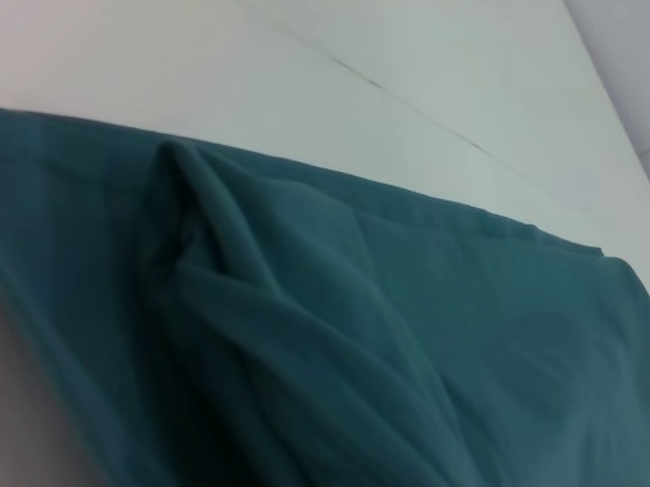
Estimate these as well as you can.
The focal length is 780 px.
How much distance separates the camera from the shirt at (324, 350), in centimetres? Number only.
24.1
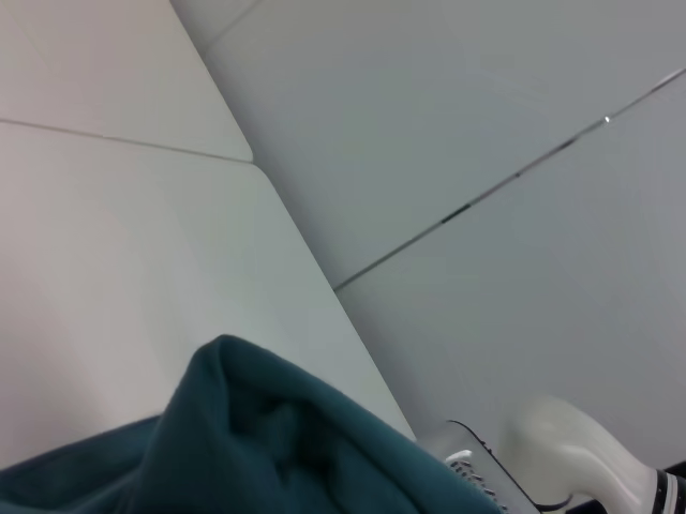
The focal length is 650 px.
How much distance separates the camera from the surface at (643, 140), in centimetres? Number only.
73.3
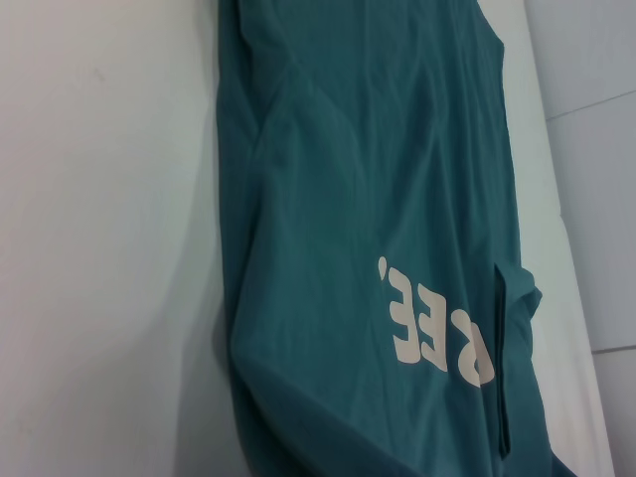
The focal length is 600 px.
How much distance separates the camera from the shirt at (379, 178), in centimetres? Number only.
36.5
